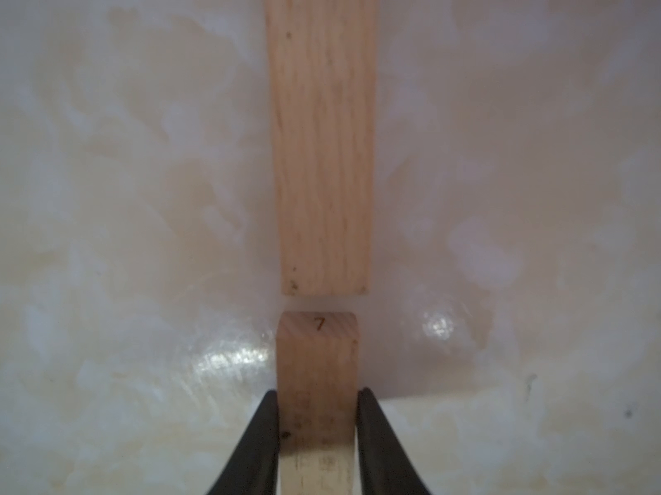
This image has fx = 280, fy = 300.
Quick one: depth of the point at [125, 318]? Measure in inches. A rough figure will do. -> 4
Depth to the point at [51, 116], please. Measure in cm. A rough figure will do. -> 8
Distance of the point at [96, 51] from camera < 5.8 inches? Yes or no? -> yes
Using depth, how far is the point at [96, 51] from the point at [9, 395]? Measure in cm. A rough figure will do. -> 12
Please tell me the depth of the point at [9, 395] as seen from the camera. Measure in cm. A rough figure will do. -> 10
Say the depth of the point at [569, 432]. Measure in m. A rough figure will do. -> 0.11
